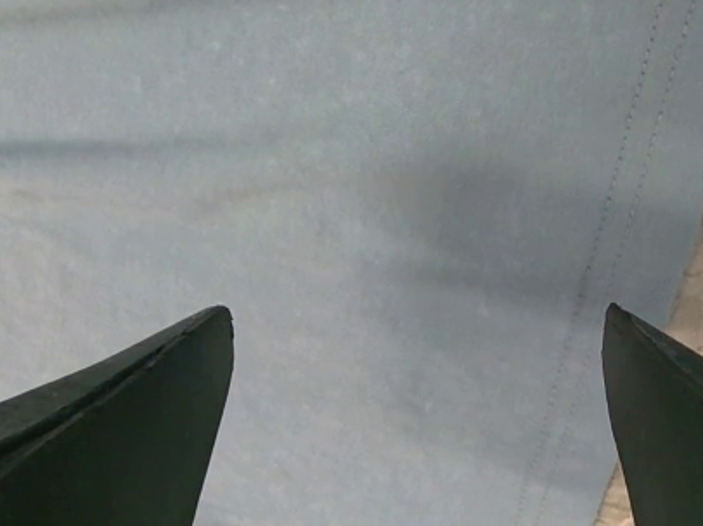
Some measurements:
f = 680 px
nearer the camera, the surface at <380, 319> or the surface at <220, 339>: the surface at <220, 339>
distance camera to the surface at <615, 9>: 5.9 inches
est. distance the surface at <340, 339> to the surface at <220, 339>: 2.8 inches
